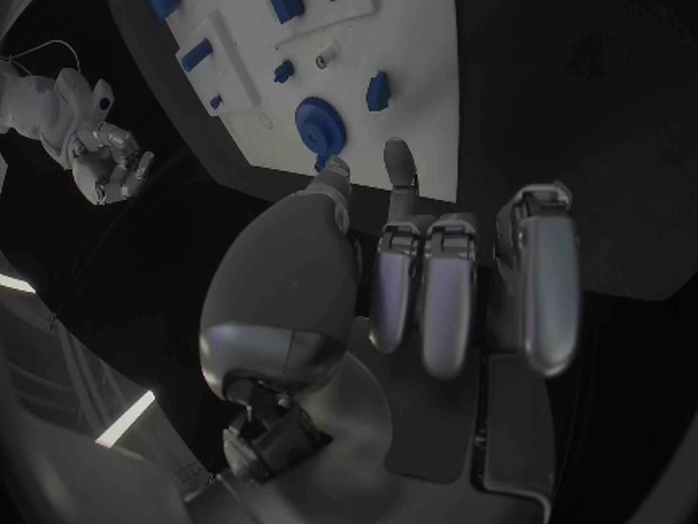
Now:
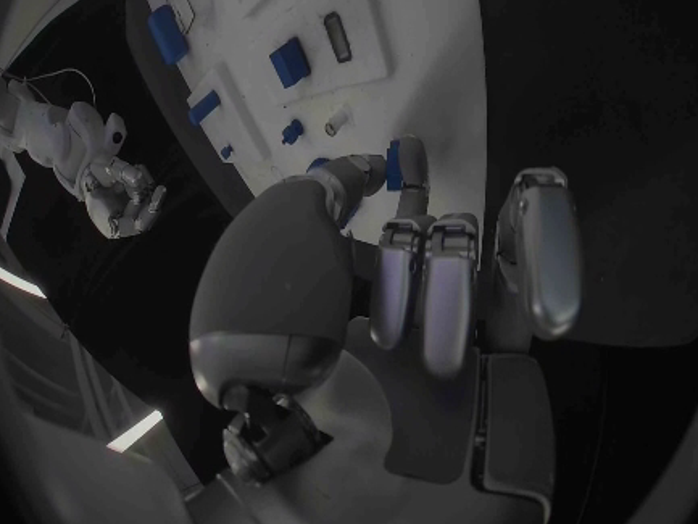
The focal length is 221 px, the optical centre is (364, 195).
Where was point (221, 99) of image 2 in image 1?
[213, 46]
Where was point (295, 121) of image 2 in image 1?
[287, 62]
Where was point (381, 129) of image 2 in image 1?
[366, 63]
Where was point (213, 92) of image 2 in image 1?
[205, 40]
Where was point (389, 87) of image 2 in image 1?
[374, 23]
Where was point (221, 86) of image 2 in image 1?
[214, 33]
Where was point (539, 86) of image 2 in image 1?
[503, 22]
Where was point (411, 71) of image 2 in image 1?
[394, 8]
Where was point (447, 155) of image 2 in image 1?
[425, 84]
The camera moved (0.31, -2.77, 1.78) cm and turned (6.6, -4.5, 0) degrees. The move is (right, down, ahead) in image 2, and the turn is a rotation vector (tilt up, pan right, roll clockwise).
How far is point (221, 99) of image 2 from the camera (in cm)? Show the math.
In image 1: (213, 46)
Lens distortion: too large to triangulate
Depth ≈ 21.6 cm
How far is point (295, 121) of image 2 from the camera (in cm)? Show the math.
In image 1: (287, 62)
Lens distortion: too large to triangulate
Depth ≈ 19.8 cm
